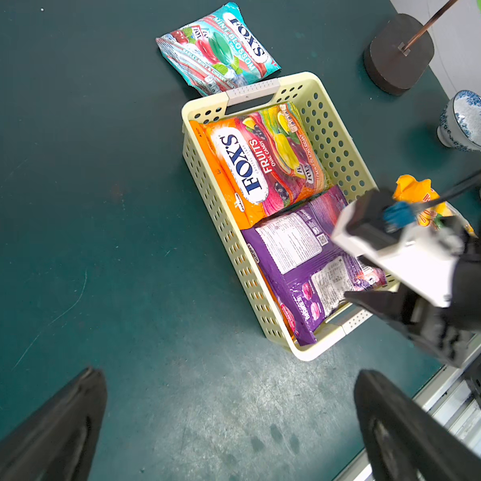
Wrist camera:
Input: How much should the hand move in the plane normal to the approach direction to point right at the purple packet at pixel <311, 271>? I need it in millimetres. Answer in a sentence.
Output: You'd move 91 millimeters right and 86 millimeters down.
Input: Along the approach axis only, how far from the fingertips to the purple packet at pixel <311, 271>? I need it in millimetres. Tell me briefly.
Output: About 192 millimeters, forward only.
